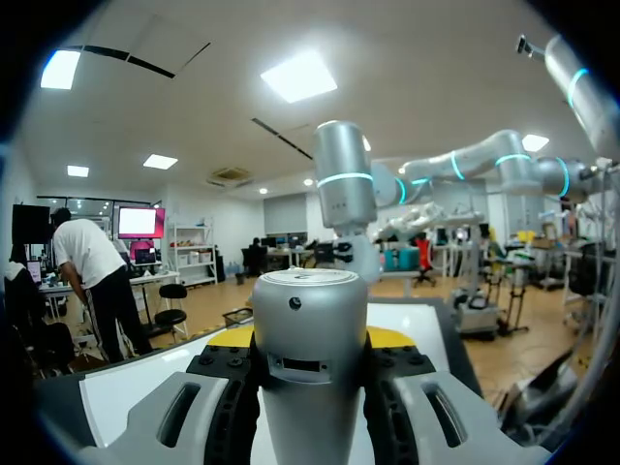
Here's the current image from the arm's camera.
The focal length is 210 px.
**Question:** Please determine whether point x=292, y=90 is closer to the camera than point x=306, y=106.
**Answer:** Yes

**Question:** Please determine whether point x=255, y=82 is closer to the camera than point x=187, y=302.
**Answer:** Yes

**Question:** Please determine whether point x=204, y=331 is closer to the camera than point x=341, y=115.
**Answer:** Yes

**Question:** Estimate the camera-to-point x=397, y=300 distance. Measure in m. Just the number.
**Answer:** 0.76

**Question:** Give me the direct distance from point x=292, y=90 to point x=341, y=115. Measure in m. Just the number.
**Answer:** 0.87

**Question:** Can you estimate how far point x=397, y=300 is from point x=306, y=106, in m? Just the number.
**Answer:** 2.36

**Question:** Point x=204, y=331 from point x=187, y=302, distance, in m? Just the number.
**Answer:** 1.41

